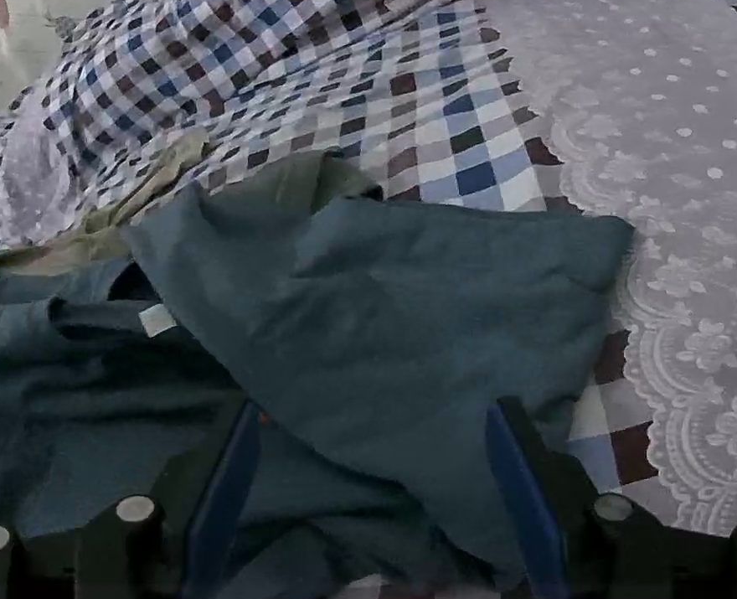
Does the spot at pixel [227, 522] appear closer to the camera than the spot at pixel [363, 152] in this picture? Reply YES or NO.

YES

At what distance from the camera does the spot at pixel [444, 195] appear?

322 mm

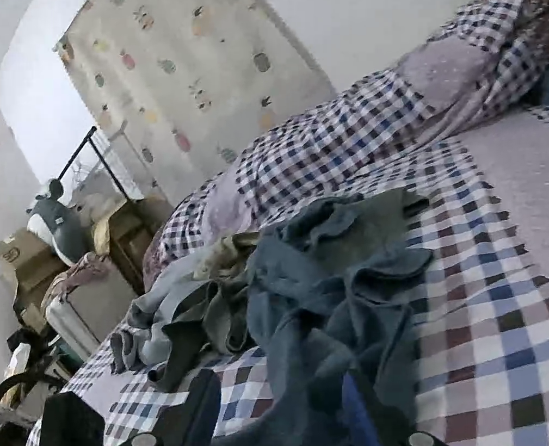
Does the spot at pixel [1, 217] appear closer to the camera than the spot at pixel [416, 393] in this picture? Reply YES or NO.

NO

At what distance from the camera does the spot at pixel [407, 388] appear?

227 mm

